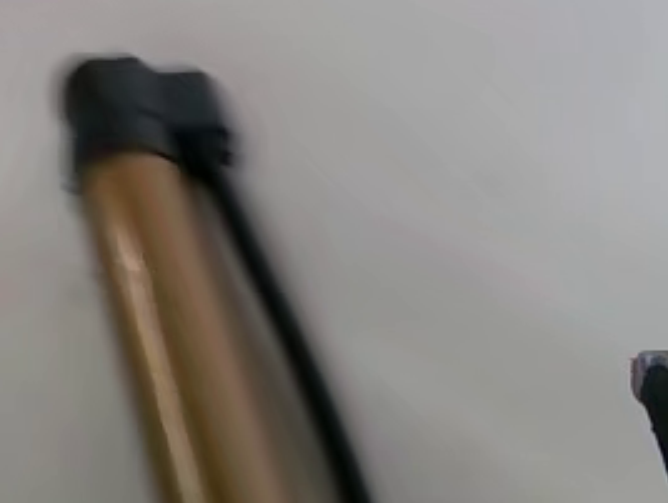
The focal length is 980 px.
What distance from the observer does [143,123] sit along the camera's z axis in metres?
0.249

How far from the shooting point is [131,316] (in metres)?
0.217

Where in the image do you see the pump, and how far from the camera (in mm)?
(196, 436), 197 mm

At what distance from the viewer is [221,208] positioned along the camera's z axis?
25.6 cm

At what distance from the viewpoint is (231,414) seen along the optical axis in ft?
0.664

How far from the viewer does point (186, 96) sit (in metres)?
0.268

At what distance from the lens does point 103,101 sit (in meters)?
0.252
